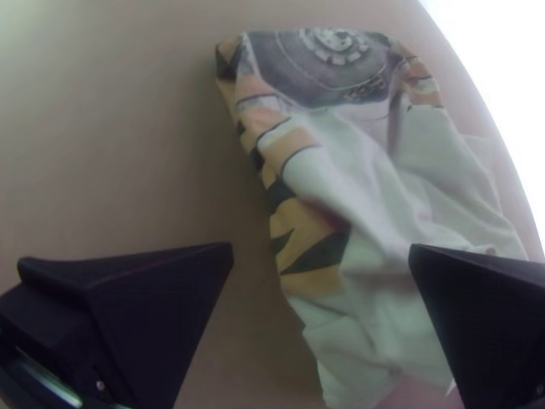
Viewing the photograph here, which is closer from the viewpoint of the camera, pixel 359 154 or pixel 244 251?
pixel 359 154

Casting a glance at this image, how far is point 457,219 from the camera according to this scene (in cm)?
15.3

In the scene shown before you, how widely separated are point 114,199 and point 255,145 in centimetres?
10.0

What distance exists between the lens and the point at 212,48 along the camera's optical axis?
0.715 ft

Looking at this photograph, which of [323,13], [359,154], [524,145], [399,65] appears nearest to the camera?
[359,154]

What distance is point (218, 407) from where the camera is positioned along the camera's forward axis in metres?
0.148

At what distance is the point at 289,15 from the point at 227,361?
0.319m

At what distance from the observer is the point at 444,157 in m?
0.169

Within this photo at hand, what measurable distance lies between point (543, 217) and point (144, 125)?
588mm

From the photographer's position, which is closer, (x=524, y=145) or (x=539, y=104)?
(x=539, y=104)

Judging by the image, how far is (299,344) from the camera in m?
0.176

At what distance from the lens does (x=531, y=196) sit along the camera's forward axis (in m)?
0.352

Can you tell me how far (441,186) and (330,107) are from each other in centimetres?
9.3

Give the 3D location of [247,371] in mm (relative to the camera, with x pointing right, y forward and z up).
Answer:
(-20, 161, -106)

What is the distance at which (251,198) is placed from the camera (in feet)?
0.640

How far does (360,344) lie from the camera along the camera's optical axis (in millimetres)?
117

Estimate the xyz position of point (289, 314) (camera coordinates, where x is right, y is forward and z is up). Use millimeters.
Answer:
(9, 180, -73)

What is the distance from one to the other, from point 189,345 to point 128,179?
0.127 m

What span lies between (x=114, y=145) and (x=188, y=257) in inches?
5.33

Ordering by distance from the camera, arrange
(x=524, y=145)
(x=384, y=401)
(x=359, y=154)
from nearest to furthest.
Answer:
(x=359, y=154), (x=384, y=401), (x=524, y=145)

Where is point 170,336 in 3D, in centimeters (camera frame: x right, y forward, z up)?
(-3.0, 7.1, -3.7)

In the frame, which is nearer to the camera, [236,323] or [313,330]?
[313,330]

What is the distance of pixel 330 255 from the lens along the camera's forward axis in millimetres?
124
